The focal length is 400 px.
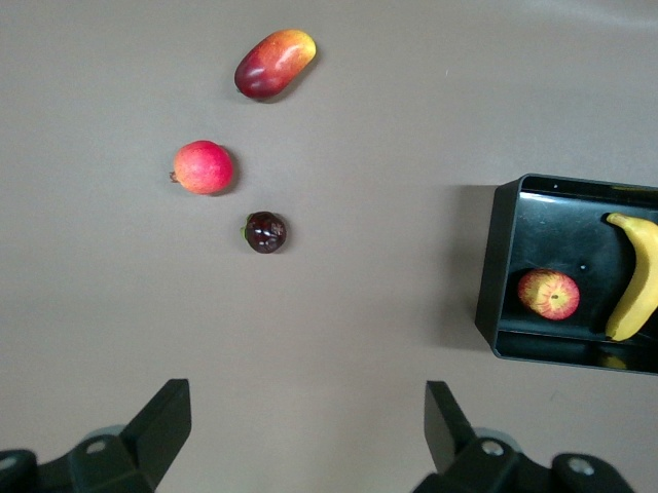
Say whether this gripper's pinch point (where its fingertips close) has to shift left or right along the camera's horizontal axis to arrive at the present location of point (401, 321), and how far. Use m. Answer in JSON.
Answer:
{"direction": "right", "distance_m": 0.119}

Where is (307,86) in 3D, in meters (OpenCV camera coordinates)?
(-0.036, -0.242, 0.586)

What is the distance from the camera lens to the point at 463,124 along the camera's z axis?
58.7cm

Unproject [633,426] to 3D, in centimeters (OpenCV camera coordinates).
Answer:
(48.7, 28.4, 63.8)

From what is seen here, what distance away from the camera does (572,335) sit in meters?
0.62

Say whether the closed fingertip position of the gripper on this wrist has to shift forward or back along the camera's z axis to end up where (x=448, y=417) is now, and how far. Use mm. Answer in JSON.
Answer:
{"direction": "back", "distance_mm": 42}

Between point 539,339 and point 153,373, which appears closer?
point 539,339

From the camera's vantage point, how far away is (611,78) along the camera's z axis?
57.5 centimetres

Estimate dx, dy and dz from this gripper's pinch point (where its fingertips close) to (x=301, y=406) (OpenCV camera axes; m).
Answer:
(-0.039, 0.191, 0.482)

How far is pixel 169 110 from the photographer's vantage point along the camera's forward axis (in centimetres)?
59.5

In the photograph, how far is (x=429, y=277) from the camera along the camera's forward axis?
0.62 metres

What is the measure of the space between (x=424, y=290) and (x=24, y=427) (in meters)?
0.70

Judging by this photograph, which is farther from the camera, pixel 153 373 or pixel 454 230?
pixel 153 373

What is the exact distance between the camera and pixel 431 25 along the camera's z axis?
572 mm

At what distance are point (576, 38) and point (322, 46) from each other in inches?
14.45

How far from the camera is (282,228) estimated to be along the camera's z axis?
22.60 inches

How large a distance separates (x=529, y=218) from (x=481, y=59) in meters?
0.25

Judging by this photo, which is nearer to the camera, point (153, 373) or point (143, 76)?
point (143, 76)

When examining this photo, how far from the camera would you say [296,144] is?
1.955 ft

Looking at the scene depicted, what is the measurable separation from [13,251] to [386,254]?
0.59 metres

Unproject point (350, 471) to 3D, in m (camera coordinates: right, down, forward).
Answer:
(0.030, 0.368, 0.659)

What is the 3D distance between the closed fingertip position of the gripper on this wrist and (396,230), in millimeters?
466

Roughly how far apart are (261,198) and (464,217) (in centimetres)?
30.9

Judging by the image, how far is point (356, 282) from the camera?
61.9 cm

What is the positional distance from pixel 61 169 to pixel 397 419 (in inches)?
25.98
